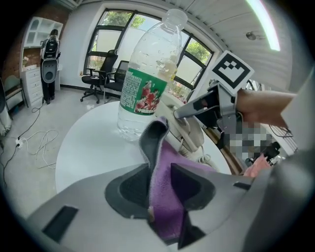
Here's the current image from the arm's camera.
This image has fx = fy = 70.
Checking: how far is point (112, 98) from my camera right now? 171 centimeters
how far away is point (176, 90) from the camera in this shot 235 centimeters
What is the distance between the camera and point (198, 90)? 210 centimeters
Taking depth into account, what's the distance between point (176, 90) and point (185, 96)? 40 centimeters
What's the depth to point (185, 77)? 212 centimeters
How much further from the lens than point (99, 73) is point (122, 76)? 36 centimeters
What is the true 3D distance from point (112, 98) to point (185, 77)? 233 centimeters
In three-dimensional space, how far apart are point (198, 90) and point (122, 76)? 225 centimeters
